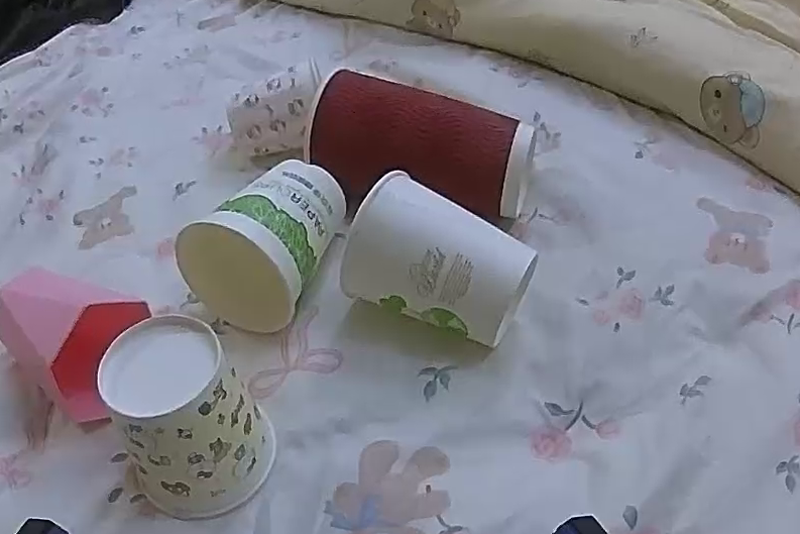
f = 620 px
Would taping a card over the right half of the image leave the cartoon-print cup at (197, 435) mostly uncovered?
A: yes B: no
A: yes
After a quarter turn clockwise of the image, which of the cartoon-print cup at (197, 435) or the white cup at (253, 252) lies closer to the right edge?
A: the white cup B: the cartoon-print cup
A: the white cup
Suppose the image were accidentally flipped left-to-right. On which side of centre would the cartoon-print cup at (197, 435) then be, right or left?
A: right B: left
A: right
